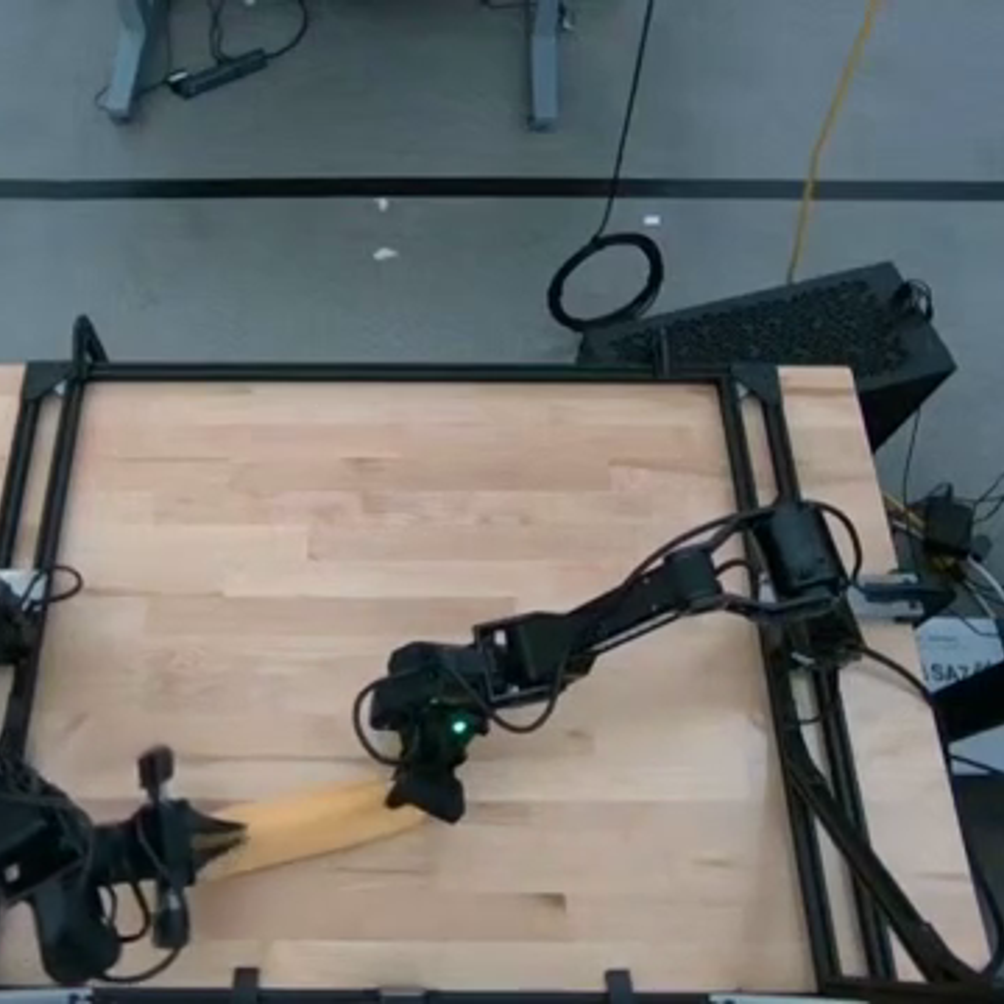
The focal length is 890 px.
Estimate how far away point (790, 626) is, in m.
0.901
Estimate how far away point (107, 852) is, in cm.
80.1
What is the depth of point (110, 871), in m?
0.797
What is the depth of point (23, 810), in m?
0.727
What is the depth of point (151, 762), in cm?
85.7
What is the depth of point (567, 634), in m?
0.799
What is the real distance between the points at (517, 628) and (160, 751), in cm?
36.3
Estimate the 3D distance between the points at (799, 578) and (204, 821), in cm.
58.8
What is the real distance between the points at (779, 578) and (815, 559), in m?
0.030
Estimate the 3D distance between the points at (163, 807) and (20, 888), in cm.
12.9
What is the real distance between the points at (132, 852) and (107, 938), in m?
0.085
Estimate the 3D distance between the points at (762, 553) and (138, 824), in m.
0.590
